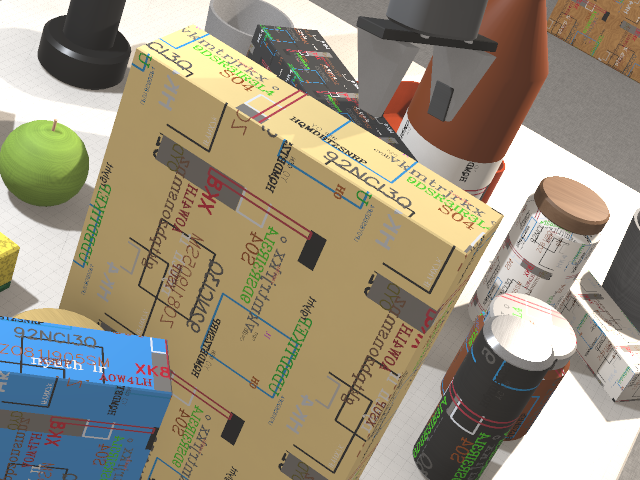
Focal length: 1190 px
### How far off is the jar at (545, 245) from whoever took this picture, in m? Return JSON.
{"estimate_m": 0.961}

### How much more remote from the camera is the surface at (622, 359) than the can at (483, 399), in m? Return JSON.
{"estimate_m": 0.201}

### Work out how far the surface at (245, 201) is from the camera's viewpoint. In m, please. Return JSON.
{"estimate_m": 0.619}

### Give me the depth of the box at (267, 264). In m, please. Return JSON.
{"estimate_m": 0.629}

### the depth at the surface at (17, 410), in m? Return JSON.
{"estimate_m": 0.572}

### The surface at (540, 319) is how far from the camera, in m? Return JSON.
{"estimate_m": 0.907}

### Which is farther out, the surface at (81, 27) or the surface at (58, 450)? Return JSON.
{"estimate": "surface at (81, 27)"}

